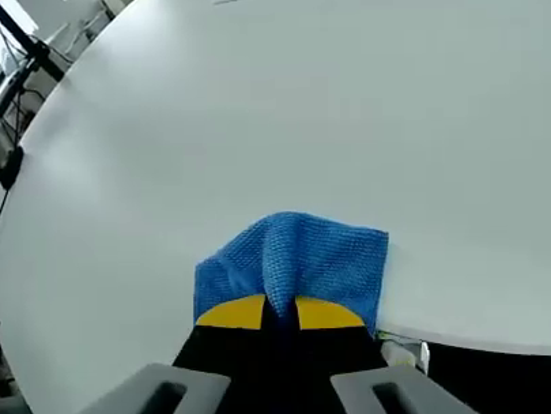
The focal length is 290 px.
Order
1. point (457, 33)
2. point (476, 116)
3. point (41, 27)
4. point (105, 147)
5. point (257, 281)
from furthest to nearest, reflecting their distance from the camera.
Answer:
1. point (41, 27)
2. point (105, 147)
3. point (457, 33)
4. point (476, 116)
5. point (257, 281)

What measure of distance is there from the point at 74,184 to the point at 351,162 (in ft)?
0.933

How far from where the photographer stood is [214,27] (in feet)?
0.960

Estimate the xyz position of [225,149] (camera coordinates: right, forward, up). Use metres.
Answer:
(-0.036, 0.199, 0.041)

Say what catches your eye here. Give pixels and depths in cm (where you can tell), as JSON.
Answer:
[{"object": "blue cleaning cloth", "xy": [293, 264], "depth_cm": 10.9}, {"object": "white table", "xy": [357, 98], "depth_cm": 17.9}, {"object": "mirror", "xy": [512, 388]}]

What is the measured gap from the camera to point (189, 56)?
27.9 centimetres

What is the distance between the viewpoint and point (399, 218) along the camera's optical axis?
140 mm

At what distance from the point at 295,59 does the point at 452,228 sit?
0.583 feet

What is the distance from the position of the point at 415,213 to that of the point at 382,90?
90 mm

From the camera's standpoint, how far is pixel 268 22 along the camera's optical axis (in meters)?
0.257

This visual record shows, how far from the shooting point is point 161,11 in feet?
1.370

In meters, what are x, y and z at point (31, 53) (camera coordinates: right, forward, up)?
(-0.710, 0.509, 0.415)

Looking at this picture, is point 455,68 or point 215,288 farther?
point 455,68

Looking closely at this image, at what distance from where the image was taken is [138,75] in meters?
0.311

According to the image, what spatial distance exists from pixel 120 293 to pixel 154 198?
7.8 cm

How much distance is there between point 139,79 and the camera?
303 millimetres

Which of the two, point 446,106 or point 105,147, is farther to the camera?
point 105,147

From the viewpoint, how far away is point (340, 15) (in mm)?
224
